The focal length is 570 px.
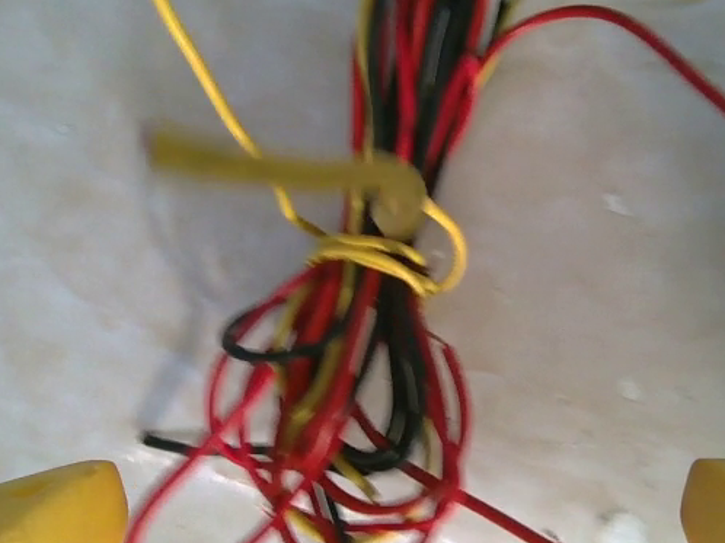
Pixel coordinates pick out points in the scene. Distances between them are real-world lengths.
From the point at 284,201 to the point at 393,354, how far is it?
0.063 m

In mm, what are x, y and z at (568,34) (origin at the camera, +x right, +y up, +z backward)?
(64, 73, -172)

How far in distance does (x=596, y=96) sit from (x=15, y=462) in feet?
0.710

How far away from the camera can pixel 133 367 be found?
0.186m

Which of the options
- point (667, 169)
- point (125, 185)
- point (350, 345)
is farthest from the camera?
point (125, 185)

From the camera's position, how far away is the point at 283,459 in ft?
0.460

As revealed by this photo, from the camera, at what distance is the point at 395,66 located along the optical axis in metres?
0.149

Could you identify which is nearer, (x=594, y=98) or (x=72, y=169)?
(x=594, y=98)

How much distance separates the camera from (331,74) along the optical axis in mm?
183

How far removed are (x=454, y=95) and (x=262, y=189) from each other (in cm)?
6.9

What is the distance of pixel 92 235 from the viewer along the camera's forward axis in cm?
19.2

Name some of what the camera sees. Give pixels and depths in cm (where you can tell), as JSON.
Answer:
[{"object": "marbled table", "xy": [693, 284], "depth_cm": 16.1}, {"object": "cables", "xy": [374, 284]}]

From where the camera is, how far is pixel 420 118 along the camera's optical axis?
14.6 cm

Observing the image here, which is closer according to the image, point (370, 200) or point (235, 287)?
point (370, 200)

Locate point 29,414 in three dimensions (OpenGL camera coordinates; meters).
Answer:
(-0.107, -0.046, -0.191)

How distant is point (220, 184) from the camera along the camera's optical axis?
0.610 ft

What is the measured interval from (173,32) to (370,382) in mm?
131

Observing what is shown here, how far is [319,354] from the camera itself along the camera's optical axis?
142 millimetres
